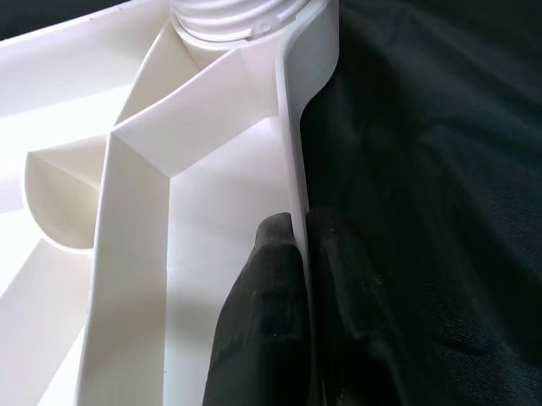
From this vantage point, how far off is point 436,184 (centimeters)?
about 10cm
Identify whichever of point 529,357 and point 346,142 lies farther from the camera.
point 346,142
what depth is point 175,309 at
Give it in centimeters.
about 12cm
Tell me which of point 213,235 and point 270,272 is more distant from the lens.
point 213,235
Estimate how far from the lens point 437,218 is. Give it in centimeters.
about 10cm
